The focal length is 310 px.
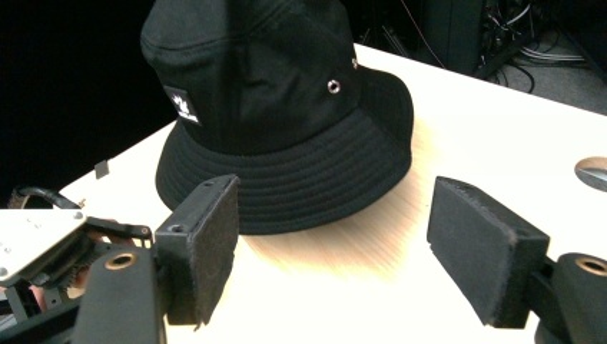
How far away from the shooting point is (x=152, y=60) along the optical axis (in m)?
0.225

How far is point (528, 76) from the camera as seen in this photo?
137.5 cm

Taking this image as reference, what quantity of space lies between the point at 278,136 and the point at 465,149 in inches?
9.91

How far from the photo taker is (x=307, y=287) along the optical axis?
11.90 inches

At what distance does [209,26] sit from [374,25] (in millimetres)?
1367

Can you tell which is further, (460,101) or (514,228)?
(460,101)

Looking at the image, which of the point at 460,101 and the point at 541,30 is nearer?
the point at 460,101

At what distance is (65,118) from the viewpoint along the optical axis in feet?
3.274

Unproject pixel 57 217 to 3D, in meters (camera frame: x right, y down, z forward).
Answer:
(-0.191, 0.035, 0.241)

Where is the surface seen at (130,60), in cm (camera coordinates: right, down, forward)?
(-56.9, -36.7, 102.3)

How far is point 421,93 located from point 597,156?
0.706 feet

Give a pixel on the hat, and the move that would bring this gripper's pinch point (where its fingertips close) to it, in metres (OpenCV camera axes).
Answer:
[287, 135], offset (-0.021, -0.034, 0.119)

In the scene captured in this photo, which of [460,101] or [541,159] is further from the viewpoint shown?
[460,101]

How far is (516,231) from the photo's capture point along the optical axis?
6.6cm

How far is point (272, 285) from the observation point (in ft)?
1.027

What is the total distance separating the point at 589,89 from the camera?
123.5cm

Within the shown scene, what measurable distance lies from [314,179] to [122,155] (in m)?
0.463

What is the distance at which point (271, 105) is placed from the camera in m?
0.222
